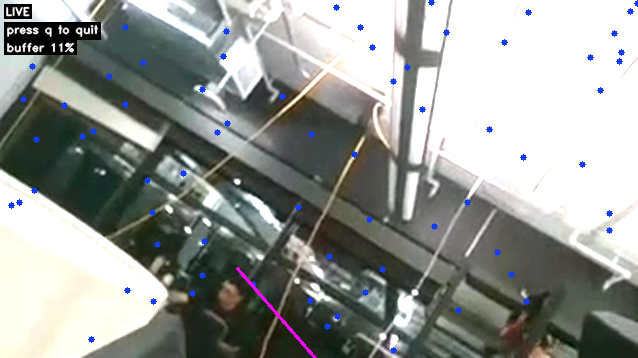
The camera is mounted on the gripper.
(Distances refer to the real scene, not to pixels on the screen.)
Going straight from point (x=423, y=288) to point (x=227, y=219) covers 1.75 meters.
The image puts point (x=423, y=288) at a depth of 5.10 meters.
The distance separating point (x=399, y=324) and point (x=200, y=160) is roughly 2.22 meters.
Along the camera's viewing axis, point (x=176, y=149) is 5.51 meters out.
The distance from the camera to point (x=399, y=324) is 4.98 meters.
